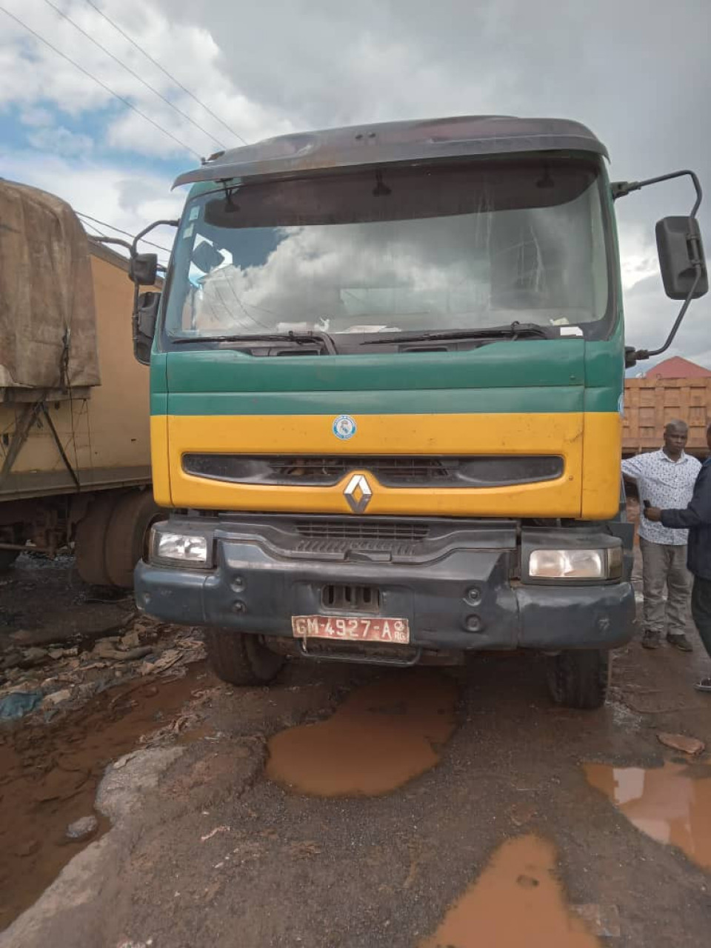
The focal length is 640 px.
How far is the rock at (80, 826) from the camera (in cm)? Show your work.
Edges: (66, 835), (97, 819)
Physical size ≈ 14.1 cm
Apparent size = √((97 - 66)² + (835 - 819)²) = 35 px
Depth = focal length · physical size / apparent size = 640 · 14.1 / 35 = 257.8 cm
